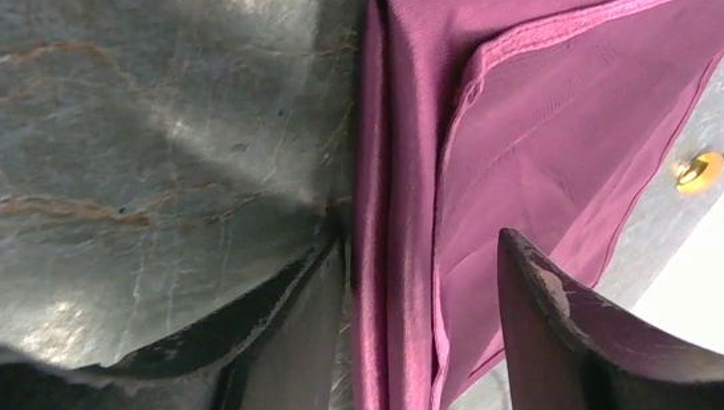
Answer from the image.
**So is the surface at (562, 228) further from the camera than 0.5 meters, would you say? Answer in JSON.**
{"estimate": false}

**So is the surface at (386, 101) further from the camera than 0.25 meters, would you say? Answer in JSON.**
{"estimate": false}

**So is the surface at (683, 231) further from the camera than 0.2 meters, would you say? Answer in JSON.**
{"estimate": true}

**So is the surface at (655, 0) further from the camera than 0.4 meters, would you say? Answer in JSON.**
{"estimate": false}

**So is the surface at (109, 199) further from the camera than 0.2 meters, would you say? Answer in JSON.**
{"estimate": false}

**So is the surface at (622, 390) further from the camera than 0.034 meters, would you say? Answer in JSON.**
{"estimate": true}

